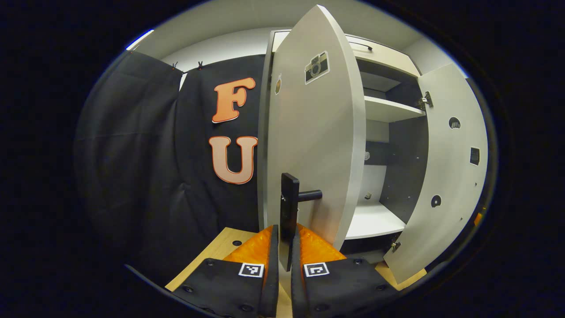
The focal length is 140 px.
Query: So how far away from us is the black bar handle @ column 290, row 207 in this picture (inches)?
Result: Its depth is about 4.1 inches.
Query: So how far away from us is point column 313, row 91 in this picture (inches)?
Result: Its depth is about 4.9 inches.
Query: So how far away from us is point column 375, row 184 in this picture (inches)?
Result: Its depth is about 21.9 inches.
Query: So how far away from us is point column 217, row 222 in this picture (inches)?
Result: Its depth is about 35.5 inches.
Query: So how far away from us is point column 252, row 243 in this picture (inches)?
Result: Its depth is about 3.7 inches.
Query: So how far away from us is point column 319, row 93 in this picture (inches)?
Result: Its depth is about 4.6 inches.
